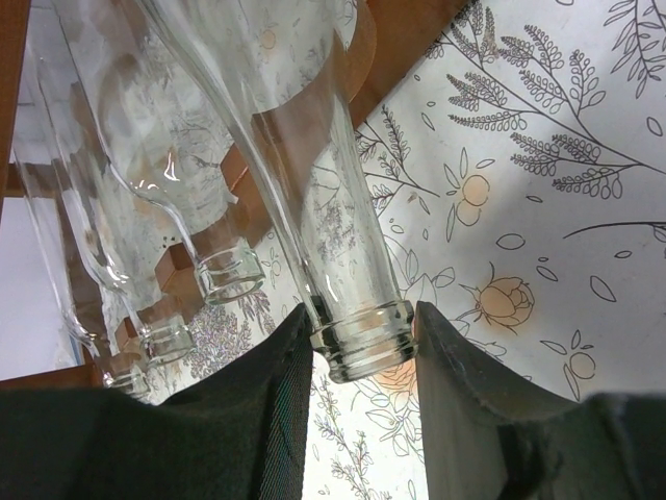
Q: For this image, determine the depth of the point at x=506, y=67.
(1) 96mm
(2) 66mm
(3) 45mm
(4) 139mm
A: 4
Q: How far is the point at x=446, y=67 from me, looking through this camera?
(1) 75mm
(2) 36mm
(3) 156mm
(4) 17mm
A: 3
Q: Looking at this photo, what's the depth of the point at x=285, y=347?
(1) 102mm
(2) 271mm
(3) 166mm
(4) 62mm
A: 1
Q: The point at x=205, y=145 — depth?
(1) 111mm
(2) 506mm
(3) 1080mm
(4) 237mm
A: 4
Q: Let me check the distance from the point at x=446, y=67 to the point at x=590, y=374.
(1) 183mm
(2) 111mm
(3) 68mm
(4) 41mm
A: 2
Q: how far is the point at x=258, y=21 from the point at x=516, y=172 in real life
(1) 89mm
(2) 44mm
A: 1
